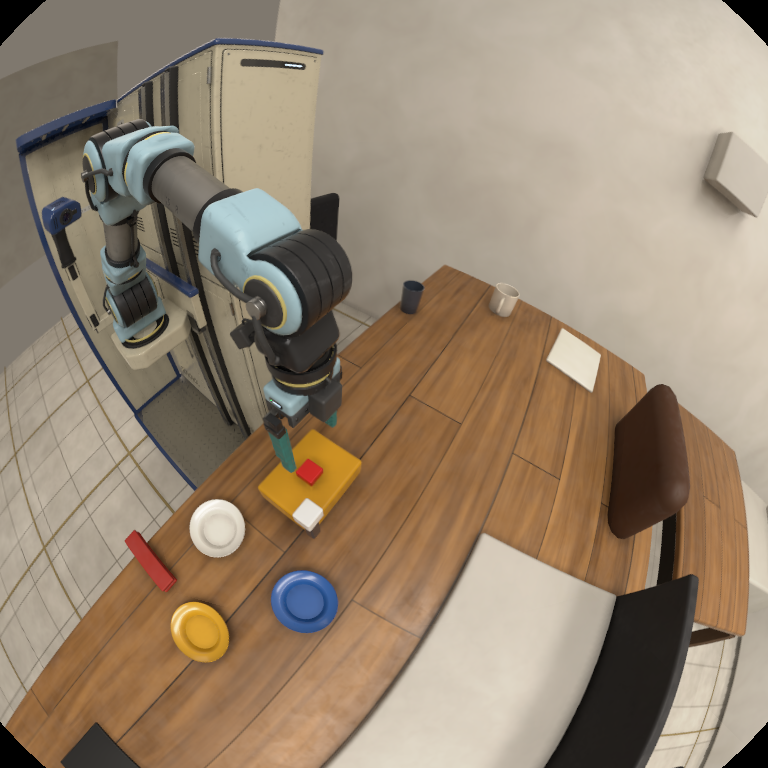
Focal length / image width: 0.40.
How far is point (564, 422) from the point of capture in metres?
0.74

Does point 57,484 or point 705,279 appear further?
point 57,484

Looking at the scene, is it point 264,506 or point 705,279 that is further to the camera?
point 705,279

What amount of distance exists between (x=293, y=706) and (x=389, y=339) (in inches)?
34.24

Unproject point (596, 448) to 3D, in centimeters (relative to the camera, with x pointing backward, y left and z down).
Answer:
(-69.4, -58.2, 17.7)

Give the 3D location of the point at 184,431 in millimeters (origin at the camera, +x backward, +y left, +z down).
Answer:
(-1174, 895, 213)

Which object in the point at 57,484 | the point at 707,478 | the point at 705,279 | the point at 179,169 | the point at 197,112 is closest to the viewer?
the point at 179,169

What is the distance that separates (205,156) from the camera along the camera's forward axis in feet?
1.22

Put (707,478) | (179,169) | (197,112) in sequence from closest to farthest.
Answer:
(179,169) < (197,112) < (707,478)

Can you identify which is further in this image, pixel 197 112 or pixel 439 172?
pixel 439 172

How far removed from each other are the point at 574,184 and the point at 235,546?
1.64m

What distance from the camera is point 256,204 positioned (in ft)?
0.65

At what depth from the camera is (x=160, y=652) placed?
0.28 meters

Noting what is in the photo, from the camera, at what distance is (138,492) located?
1078 mm

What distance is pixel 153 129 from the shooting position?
17.4 cm

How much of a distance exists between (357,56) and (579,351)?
70.43 inches

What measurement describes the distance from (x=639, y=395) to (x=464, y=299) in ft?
2.53

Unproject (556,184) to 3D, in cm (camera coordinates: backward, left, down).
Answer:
(-99.6, -74.9, -86.7)

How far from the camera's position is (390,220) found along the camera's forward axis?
156.3 centimetres

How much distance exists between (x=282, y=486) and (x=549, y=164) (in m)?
1.50

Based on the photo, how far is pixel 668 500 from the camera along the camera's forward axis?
1.306 ft

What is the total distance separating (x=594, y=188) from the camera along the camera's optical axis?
0.91 m

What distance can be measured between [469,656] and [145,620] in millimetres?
566
